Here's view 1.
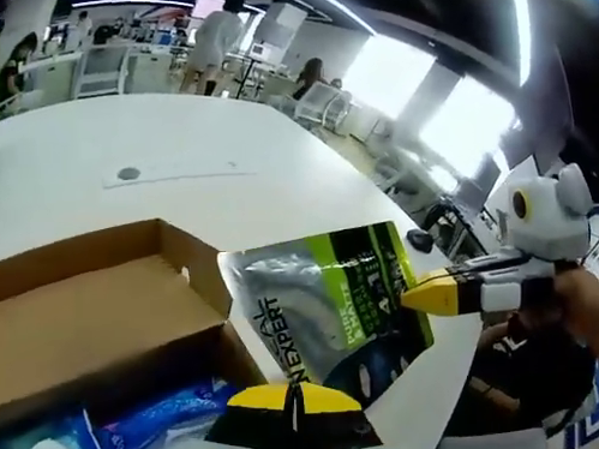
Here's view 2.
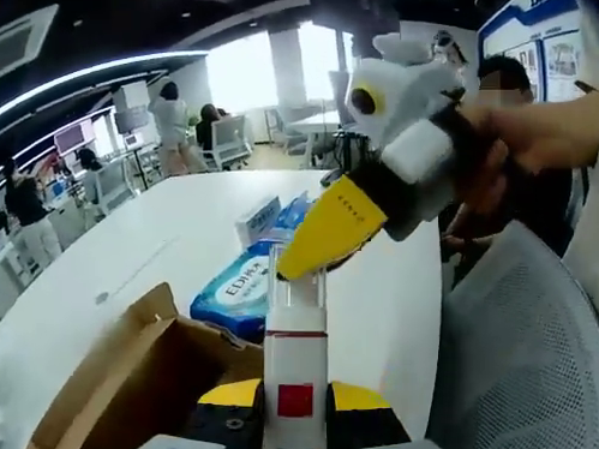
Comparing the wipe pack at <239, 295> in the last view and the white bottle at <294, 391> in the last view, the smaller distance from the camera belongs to the white bottle.
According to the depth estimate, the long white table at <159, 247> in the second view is 54 cm from the camera.
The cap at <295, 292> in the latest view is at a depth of 11 cm.
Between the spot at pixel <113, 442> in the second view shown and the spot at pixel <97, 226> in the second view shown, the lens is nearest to the spot at pixel <113, 442> in the second view shown.
